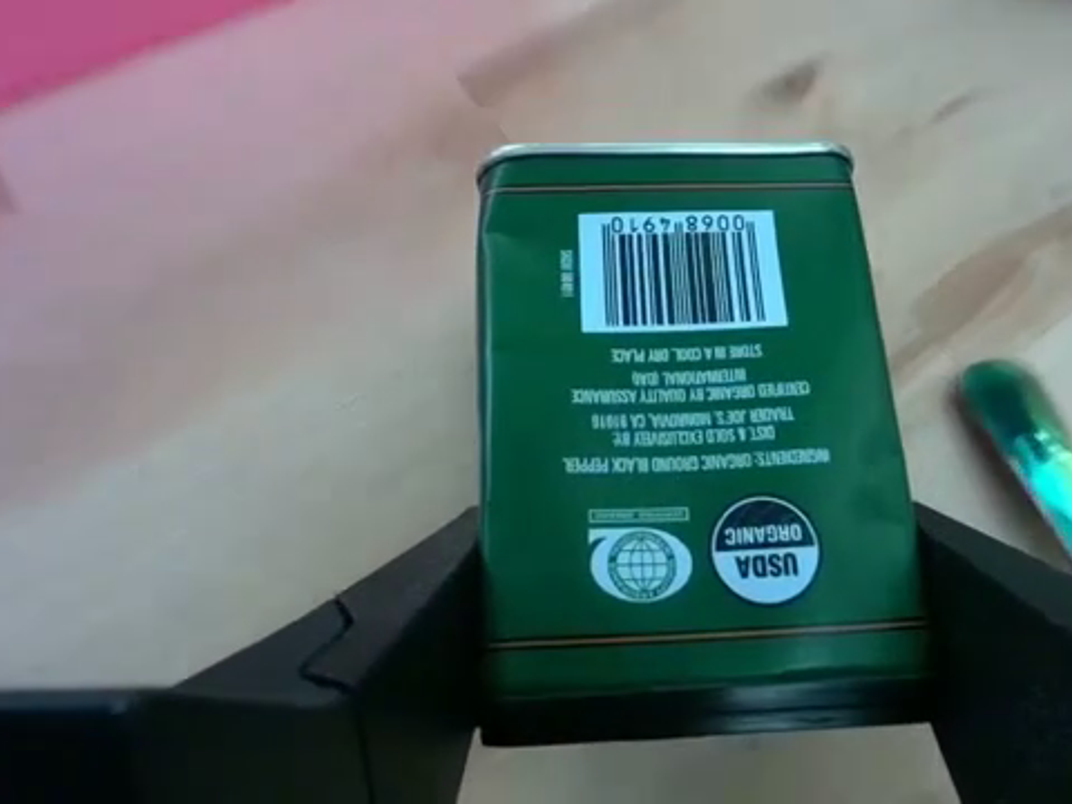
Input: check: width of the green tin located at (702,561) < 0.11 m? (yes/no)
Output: Yes
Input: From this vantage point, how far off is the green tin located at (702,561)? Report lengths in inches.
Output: 3.3 in
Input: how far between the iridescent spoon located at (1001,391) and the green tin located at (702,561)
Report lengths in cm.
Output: 9.4 cm
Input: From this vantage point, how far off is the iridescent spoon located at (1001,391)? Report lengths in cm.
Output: 14.6 cm
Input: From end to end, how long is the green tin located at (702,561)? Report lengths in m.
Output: 0.074 m
